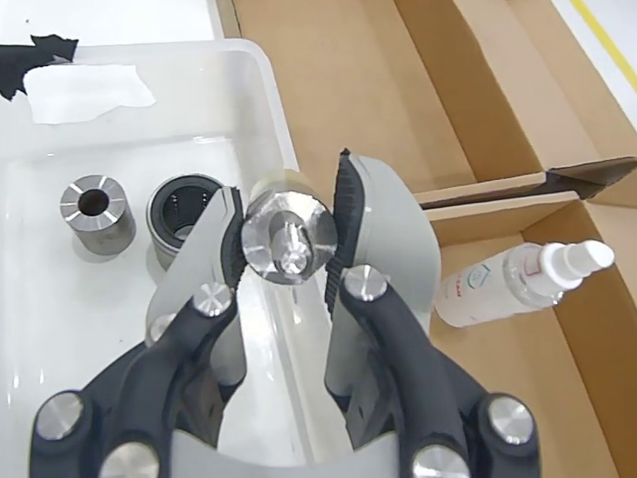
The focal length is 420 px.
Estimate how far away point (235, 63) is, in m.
0.281
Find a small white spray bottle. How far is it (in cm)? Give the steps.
Position in the image: (518, 277)
Opposite edges: (516, 246), (531, 312)
Size in pixels = √((531 − 516)² + (312 − 246)²) = 68 px
Real size ≈ 4.1 cm
Depth = focal length × real size ÷ size in pixels = 420 × 4.1 ÷ 68 = 25.3 cm
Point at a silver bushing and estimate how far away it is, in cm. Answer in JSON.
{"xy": [96, 212], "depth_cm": 27.0}
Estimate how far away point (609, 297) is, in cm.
30.2
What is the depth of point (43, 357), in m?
0.258
